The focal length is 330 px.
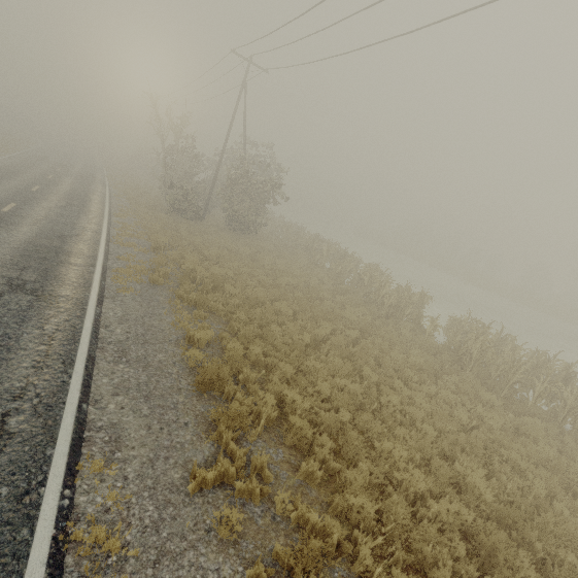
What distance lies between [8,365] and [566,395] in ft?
51.5

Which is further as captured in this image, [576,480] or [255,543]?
[576,480]

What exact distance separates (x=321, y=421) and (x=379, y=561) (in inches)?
111

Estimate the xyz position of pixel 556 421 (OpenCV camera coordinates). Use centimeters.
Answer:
(845, 421, 1046)

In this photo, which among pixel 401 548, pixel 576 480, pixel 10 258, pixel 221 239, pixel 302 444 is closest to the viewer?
pixel 401 548

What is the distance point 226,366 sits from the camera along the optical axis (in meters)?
7.32

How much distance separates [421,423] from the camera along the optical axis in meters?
8.59

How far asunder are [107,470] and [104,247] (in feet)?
35.2

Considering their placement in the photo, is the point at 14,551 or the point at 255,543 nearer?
the point at 14,551

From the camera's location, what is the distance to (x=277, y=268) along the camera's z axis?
18.5 metres

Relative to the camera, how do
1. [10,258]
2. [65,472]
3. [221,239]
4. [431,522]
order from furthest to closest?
[221,239], [10,258], [431,522], [65,472]

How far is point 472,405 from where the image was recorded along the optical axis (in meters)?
9.63

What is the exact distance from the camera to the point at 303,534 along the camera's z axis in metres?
4.72

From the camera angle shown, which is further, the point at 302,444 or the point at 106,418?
the point at 302,444

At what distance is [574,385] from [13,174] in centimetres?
3033

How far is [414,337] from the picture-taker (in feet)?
47.0

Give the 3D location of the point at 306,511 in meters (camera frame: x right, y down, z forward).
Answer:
(0.26, 3.29, 4.79)

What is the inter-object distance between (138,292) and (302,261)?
13.1 meters

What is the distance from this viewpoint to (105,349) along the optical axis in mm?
7253

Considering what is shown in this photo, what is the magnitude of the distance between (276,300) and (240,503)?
9647 millimetres

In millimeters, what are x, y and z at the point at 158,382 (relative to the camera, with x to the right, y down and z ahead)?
(-2745, 1973, 6816)

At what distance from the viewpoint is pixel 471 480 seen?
6.38 metres

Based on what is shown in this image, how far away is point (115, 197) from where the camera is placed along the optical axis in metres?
25.1
